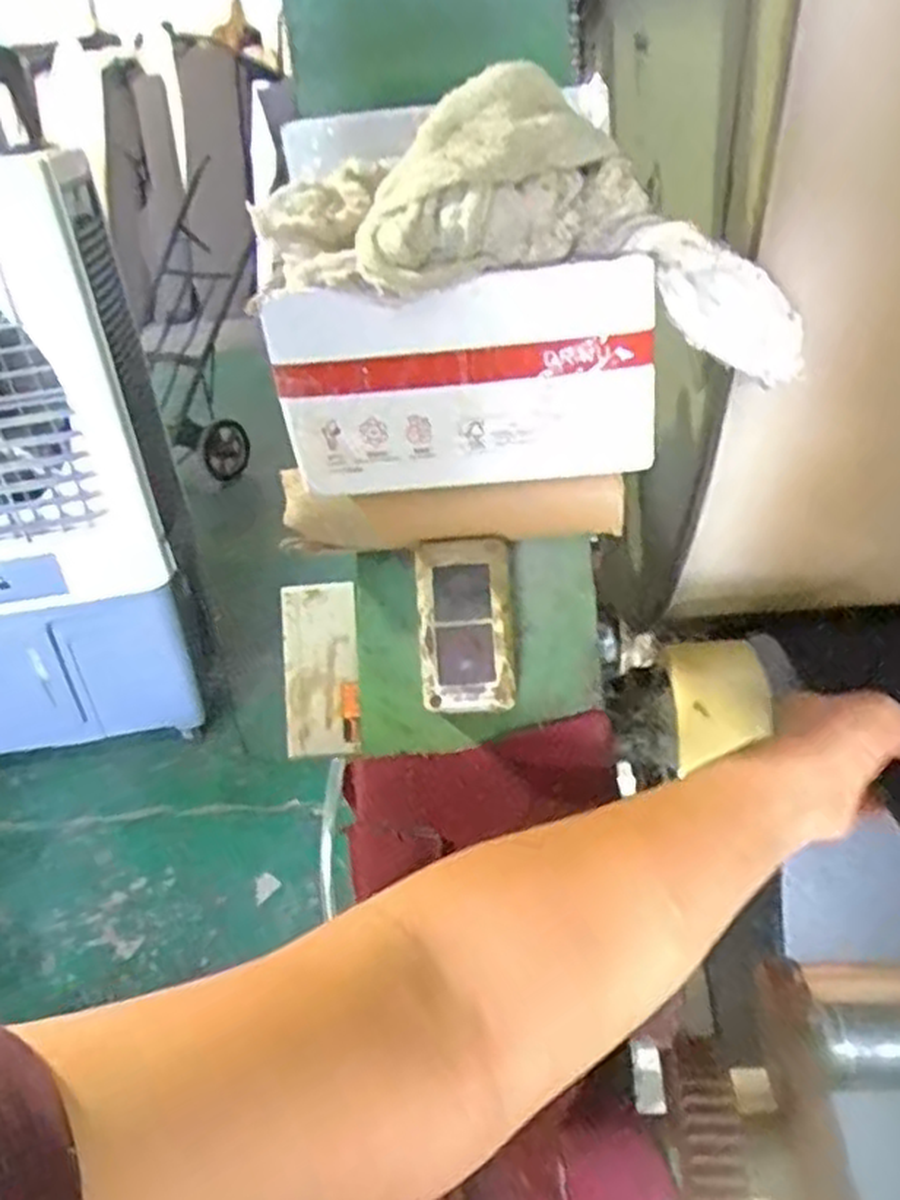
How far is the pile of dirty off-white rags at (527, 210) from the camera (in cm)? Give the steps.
Edges: (249, 210), (800, 318)
Actual span ≈ 21.0 cm
Apparent span = √((800 − 249)² + (318 − 210)²) = 561 px
Focal length ≈ 860 px
Depth = focal length × actual span / apparent span = 860 × 21.0 / 561 = 32.2 cm
